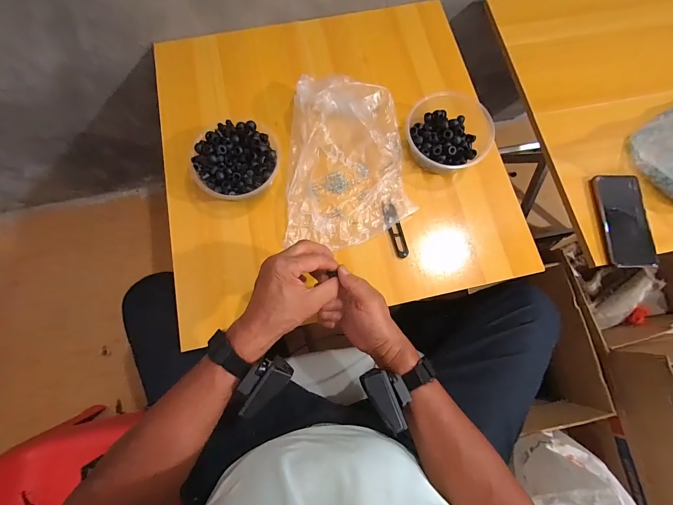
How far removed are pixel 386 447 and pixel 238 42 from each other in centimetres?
73.7

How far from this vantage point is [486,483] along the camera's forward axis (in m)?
0.317

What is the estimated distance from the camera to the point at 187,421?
12.84 inches

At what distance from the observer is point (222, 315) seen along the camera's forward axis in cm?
48.7

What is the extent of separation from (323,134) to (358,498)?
48.9cm

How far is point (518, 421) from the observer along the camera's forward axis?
477 mm

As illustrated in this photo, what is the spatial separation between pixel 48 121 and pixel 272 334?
0.884 meters

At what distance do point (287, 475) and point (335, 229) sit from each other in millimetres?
343

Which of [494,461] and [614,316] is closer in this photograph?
[494,461]

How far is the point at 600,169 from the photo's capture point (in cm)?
55.5

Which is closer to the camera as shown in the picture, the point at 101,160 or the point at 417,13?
the point at 417,13

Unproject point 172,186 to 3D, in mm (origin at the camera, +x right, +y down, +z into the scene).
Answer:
(-285, -115, 538)

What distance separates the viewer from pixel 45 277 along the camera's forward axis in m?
0.937

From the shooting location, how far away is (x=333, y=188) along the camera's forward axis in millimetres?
541

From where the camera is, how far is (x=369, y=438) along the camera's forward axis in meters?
0.356

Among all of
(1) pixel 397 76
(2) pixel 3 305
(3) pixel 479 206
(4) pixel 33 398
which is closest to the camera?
(3) pixel 479 206

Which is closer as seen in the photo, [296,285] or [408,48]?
[296,285]

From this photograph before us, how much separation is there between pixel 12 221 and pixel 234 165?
1.089 metres

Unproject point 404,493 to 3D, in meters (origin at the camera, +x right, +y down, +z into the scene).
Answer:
(0.065, 0.230, 0.295)

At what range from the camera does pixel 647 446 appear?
673 mm

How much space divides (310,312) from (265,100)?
43.2 cm

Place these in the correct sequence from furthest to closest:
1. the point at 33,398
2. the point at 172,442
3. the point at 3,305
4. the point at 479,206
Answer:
1. the point at 3,305
2. the point at 33,398
3. the point at 479,206
4. the point at 172,442

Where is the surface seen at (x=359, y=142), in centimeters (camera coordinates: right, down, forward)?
(4.1, -19.6, 55.1)
